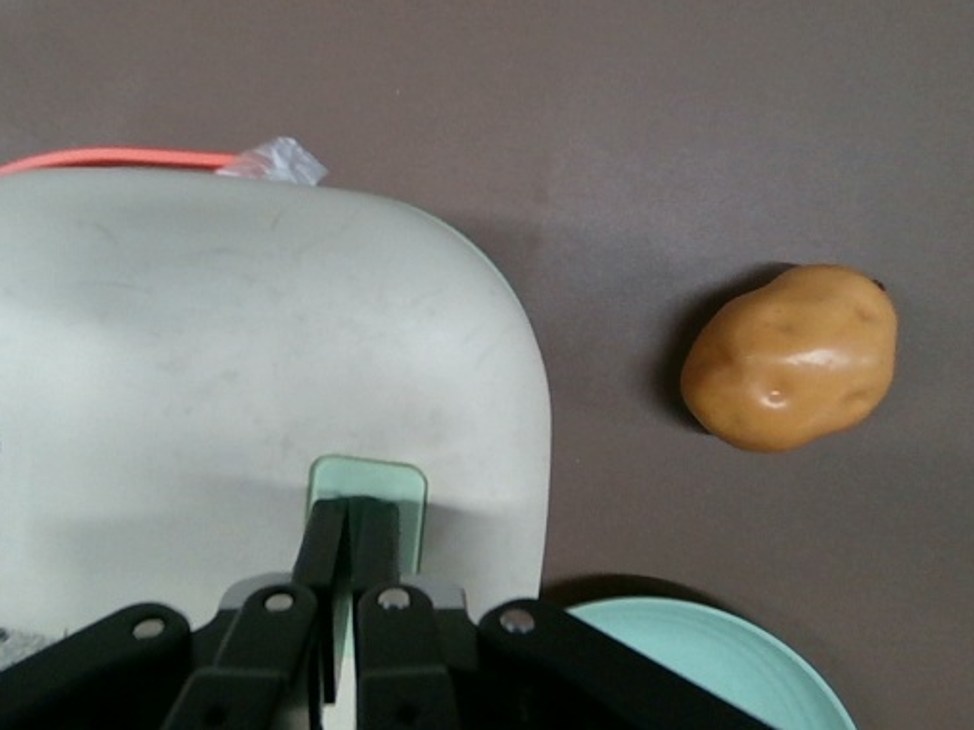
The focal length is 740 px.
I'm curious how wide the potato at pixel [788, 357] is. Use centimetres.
9 centimetres
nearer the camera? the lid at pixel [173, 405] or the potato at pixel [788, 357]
The lid
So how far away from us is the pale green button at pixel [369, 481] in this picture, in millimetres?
167 millimetres
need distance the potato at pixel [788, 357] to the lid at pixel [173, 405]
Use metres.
0.23 metres
